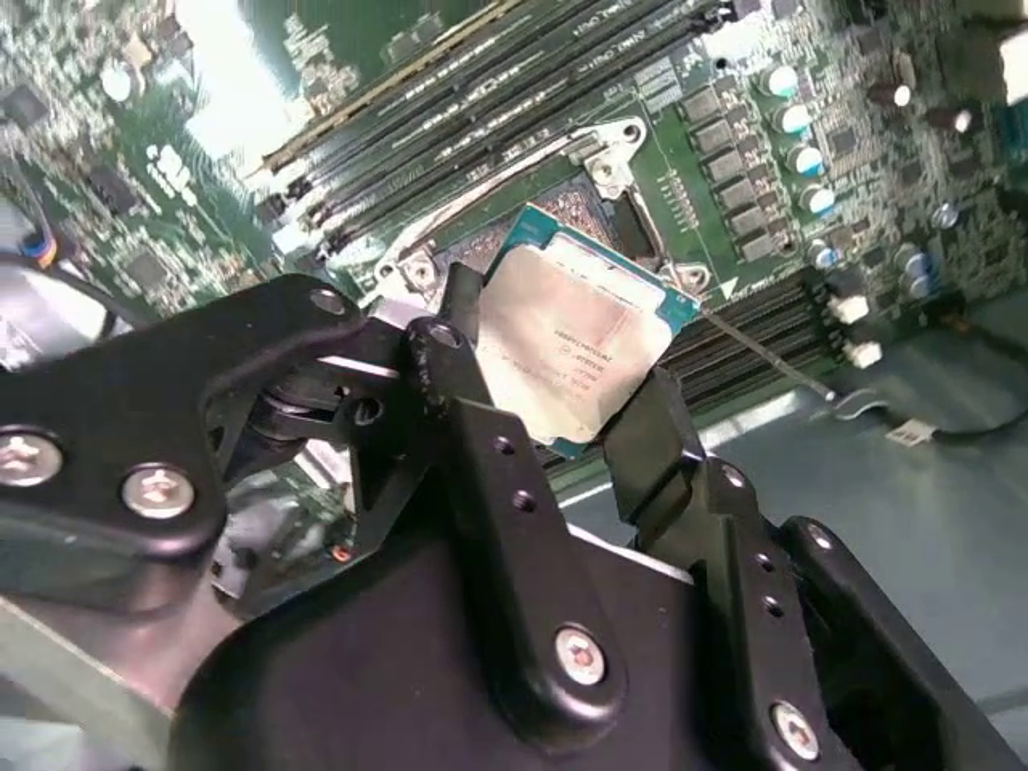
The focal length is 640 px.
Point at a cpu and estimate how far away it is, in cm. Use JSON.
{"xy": [580, 346], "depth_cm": 14.7}
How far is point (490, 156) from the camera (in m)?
0.204
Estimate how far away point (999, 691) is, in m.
0.142
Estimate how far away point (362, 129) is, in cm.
19.9
